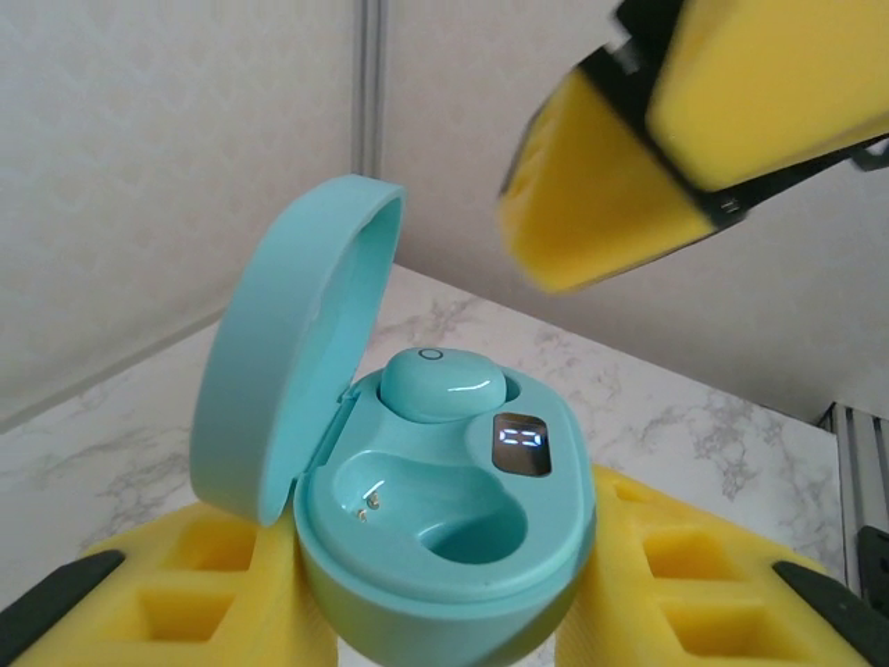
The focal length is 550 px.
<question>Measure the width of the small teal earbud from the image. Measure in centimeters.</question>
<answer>2</answer>
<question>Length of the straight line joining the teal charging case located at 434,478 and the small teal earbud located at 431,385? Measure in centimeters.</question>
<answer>2</answer>
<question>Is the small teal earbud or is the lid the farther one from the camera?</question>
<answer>small teal earbud</answer>
